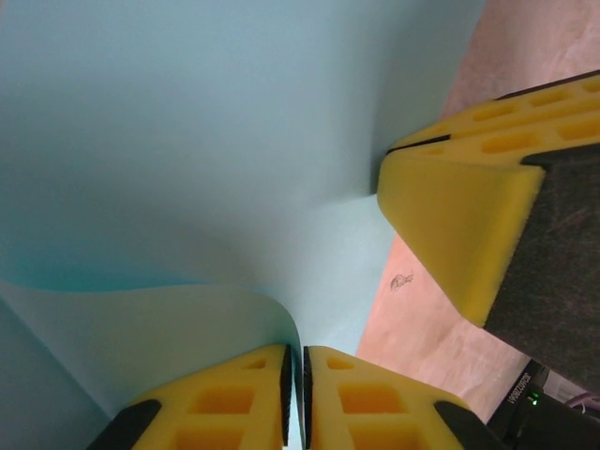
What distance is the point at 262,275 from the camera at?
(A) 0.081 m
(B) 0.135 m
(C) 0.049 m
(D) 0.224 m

A

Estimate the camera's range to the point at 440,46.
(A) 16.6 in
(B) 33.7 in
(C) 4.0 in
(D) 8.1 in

C

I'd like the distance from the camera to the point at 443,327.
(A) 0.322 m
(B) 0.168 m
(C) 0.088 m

B

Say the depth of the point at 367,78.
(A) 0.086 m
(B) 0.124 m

A

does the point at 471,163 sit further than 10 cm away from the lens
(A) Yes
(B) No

B

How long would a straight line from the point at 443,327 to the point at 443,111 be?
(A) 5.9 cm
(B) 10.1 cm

B

